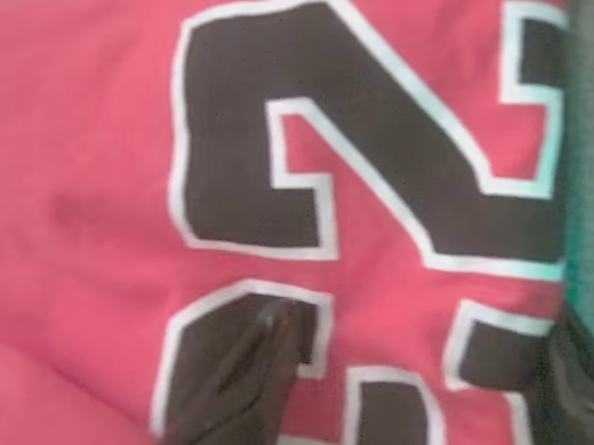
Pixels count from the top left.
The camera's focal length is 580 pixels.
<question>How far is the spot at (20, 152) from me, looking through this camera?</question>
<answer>0.16 m</answer>
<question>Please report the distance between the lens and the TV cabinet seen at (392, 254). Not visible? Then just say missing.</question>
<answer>missing</answer>
